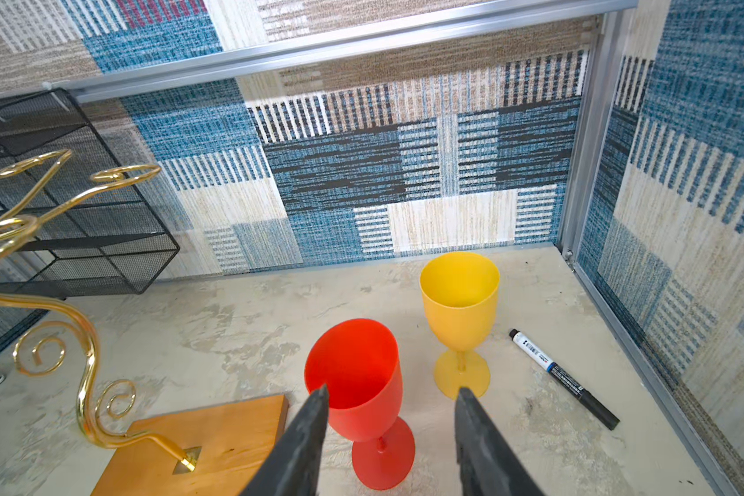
**Question:** What's the horizontal offset of the black marker pen at (563, 377) from the tool tip in this view? Reply in plain English.
**Answer:** 8.6 in to the right, roughly.

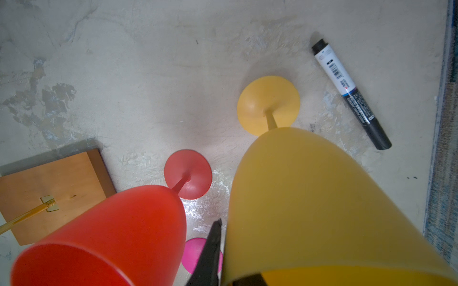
**Question:** What's the horizontal offset of the marker pen at (347, 91) from the tool tip in this view? Reply in plain English.
**Answer:** 5.5 in to the right, roughly.

